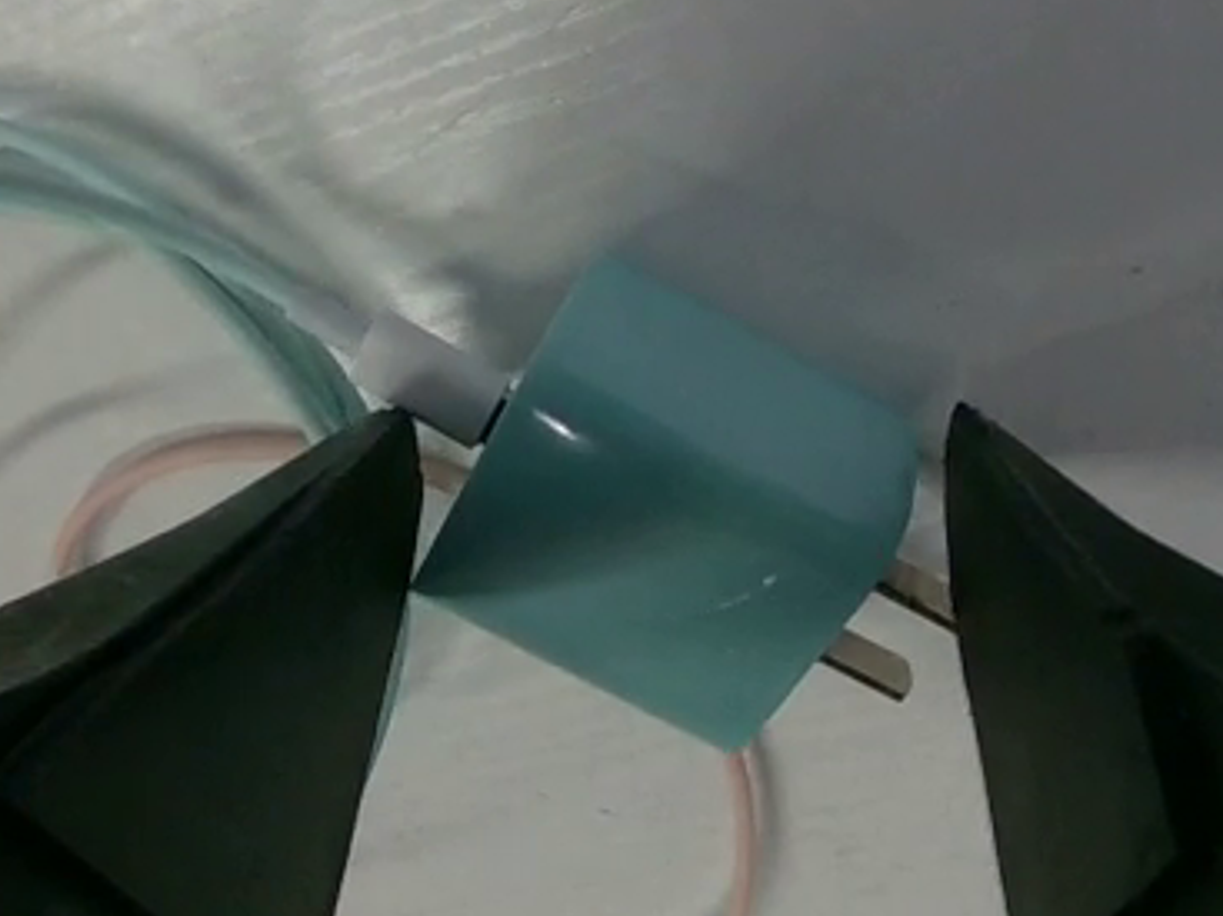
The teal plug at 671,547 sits 13.1 centimeters from the camera.
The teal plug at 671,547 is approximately 4.0 centimeters in width.
